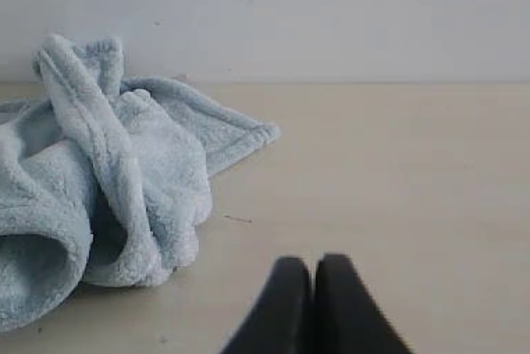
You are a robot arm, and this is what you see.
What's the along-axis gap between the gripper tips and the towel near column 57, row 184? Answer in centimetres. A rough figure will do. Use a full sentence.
The forward distance from the fingertips along the gripper's axis to the towel near column 57, row 184 is 25 centimetres.
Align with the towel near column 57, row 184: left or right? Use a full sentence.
Compared with the jaws, the towel near column 57, row 184 is off to the left.
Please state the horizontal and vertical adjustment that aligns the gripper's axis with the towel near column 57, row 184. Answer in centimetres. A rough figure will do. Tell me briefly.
The gripper should go 14 centimetres left and 9 centimetres down.
